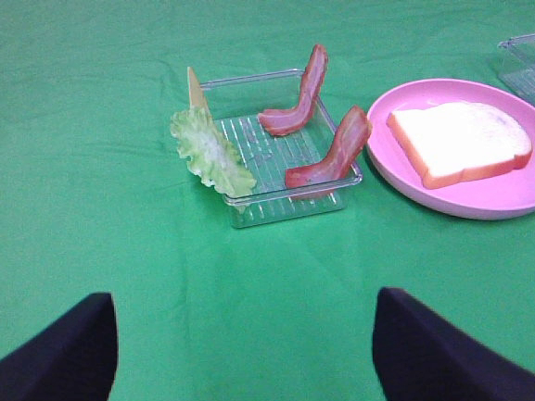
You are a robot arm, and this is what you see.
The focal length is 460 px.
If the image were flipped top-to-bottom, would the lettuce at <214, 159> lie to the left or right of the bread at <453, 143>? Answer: left
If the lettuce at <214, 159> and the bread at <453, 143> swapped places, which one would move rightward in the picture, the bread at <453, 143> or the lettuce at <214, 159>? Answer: the lettuce
